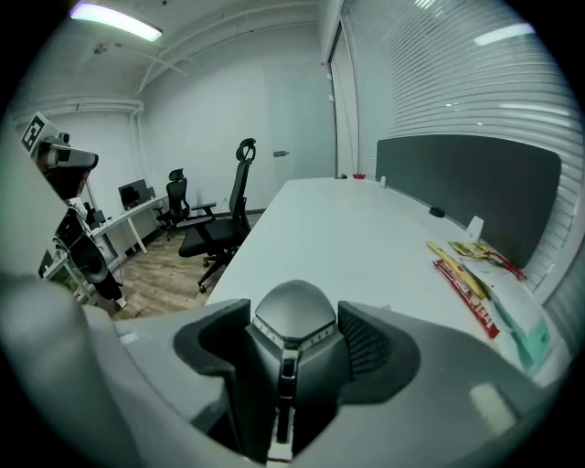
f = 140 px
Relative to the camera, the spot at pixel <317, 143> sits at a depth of 1.8 m.
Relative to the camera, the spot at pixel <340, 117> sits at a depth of 1.6 m.
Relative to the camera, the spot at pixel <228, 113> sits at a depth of 1.8 m.
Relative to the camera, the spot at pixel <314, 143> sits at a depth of 1.8 m.
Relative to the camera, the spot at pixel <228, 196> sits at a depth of 2.6 m.
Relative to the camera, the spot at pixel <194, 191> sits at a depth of 2.5 m.
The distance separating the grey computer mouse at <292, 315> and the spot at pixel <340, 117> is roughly 2.4 m.
